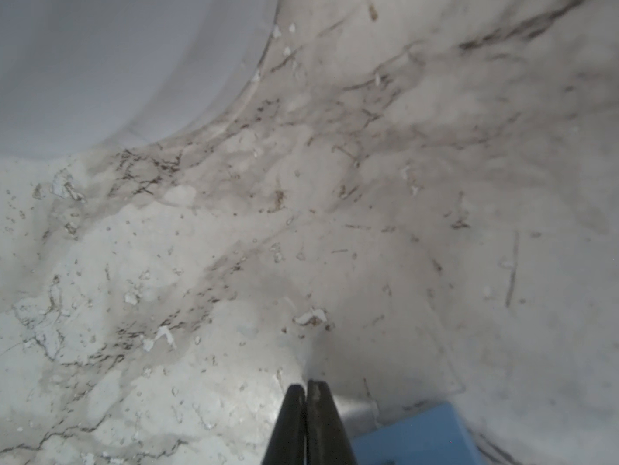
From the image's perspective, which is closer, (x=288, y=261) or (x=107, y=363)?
(x=288, y=261)

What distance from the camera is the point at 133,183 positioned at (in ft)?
0.36

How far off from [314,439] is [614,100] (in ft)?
0.36

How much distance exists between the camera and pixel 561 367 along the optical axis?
0.283ft

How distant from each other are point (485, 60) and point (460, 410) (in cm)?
9.6

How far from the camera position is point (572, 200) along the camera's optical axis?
8.1 centimetres

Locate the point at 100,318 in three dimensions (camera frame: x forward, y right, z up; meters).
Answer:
(0.122, -0.090, -0.034)

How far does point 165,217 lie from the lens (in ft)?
0.36

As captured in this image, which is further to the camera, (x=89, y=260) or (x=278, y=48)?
(x=89, y=260)

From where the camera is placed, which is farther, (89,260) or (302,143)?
(89,260)

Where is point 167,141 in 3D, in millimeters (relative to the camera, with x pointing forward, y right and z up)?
(106, -52, 31)

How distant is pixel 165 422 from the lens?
120mm

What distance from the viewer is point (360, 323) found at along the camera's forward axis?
0.320ft

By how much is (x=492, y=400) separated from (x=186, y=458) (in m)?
0.12

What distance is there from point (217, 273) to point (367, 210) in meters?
0.06

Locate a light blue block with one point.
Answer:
(418, 451)

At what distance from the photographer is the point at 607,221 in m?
0.08

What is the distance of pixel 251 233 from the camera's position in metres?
0.10
